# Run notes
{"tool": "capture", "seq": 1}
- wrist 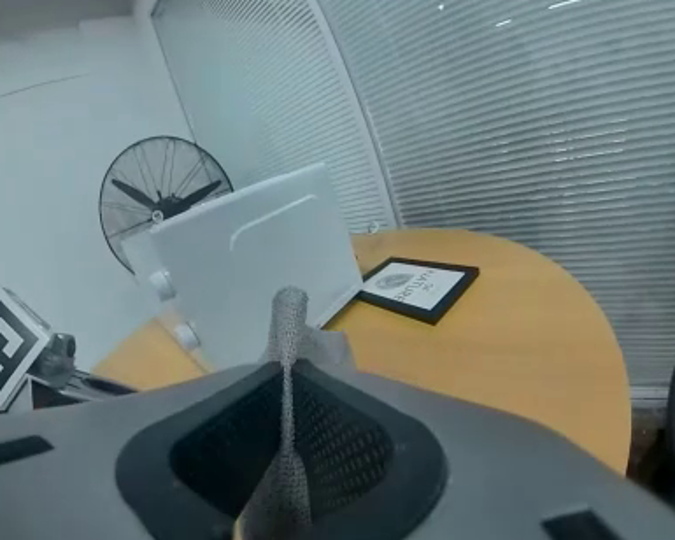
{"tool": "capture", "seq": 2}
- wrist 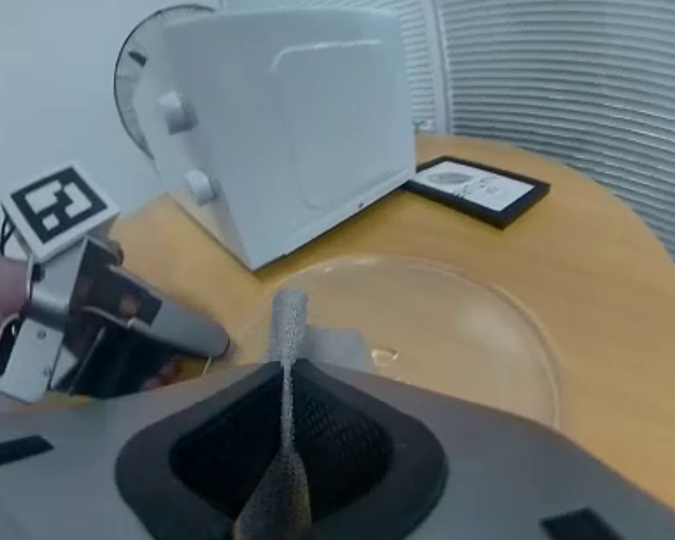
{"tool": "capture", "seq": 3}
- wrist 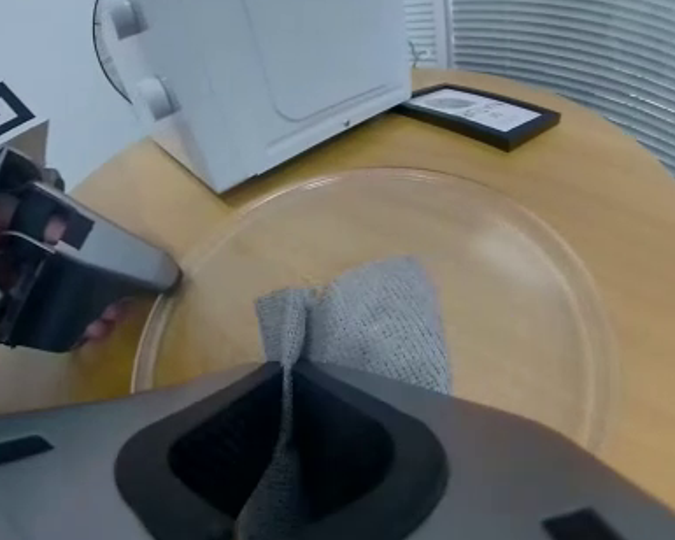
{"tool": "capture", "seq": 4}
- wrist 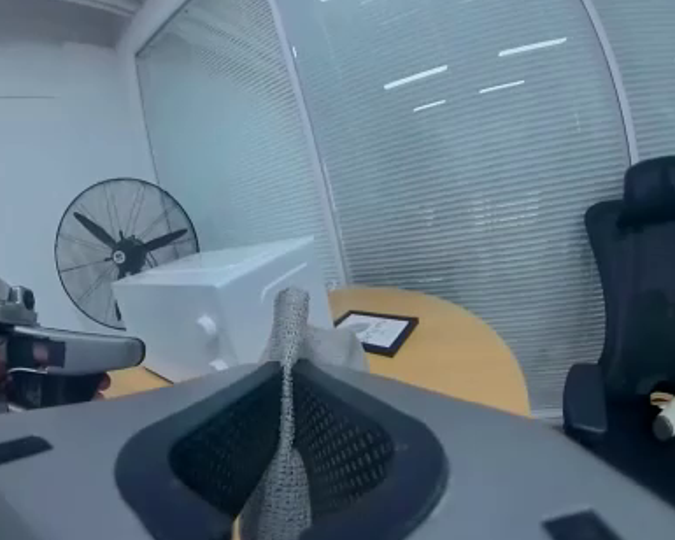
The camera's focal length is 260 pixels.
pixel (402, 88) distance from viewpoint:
30 inches
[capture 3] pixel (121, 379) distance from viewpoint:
5 inches
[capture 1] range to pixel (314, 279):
16 inches
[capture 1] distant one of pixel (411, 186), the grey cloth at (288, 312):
pixel (411, 186)
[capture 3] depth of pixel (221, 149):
7 inches
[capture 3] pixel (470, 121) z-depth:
10 inches
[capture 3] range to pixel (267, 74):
7 inches
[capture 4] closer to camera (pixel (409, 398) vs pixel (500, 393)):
pixel (409, 398)
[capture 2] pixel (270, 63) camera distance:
7 inches
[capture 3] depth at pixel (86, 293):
5 inches
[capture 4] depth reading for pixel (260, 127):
39 inches
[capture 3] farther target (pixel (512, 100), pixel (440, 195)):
pixel (512, 100)
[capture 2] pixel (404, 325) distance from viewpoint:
8 inches
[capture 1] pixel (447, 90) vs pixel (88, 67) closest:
pixel (447, 90)
